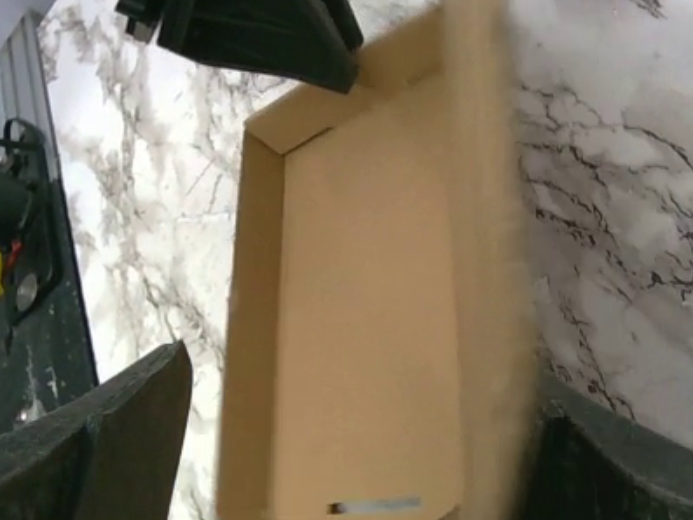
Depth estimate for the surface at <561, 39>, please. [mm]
It's about 291 millimetres away.

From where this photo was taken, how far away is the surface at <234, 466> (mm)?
It's roughly 313 millimetres from the lens.

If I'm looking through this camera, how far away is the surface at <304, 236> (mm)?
It's 357 millimetres away.

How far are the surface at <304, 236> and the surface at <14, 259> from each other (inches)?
Roughly 13.4 inches in a straight line.

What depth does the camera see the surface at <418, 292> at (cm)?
Maybe 29.7 centimetres.

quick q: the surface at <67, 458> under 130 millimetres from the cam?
yes

